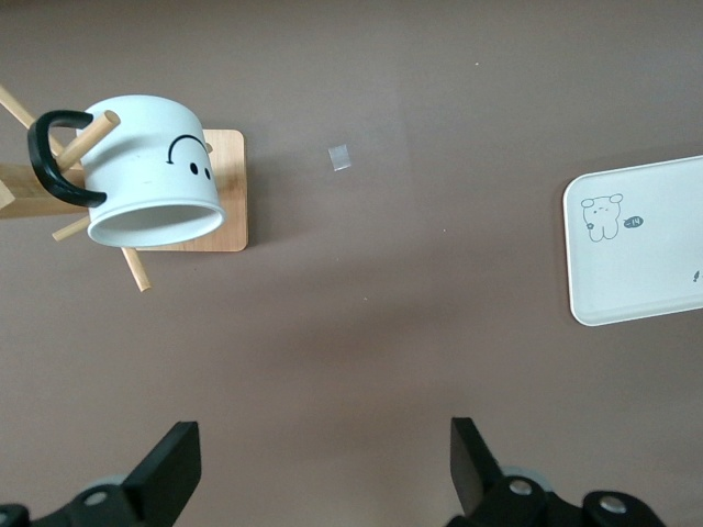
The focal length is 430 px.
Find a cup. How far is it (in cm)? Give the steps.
Pixel: (149, 192)
Opposite edges: (50, 191), (207, 156)
Size in the image = sqrt((207 - 50)^2 + (191 - 156)^2) = 161 px
Physical size: about 10.1 cm
Depth = focal length * physical size / size in the image = 430 * 10.1 / 161 = 27.0 cm
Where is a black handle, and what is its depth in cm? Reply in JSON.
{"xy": [45, 165], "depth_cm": 24.3}
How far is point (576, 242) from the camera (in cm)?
59.7
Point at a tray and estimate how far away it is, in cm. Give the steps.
Pixel: (633, 220)
Opposite edges: (631, 167), (642, 317)
Size in the image = sqrt((642 - 631)^2 + (317 - 167)^2) = 150 px
Physical size: about 21.8 cm
Depth = focal length * physical size / size in the image = 430 * 21.8 / 150 = 62.5 cm
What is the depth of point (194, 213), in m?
0.348
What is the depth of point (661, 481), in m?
0.675
